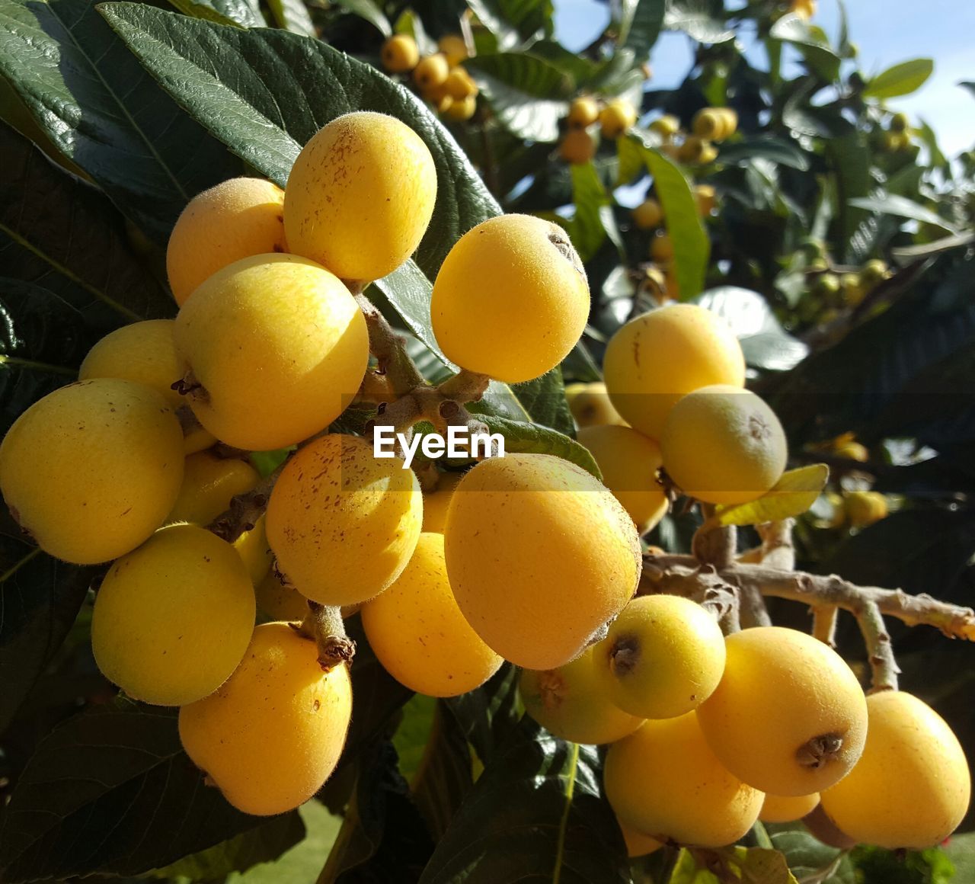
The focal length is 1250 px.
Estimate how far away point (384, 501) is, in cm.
24.1
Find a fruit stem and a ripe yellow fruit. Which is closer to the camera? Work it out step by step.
Fruit stem: pixel (327, 635), depth: about 26.2 cm
Ripe yellow fruit: pixel (539, 557), depth: about 23.6 cm
Comparison: 23.6 < 26.2
Closer to the camera: ripe yellow fruit
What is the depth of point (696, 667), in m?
0.287
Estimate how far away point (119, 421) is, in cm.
24.0
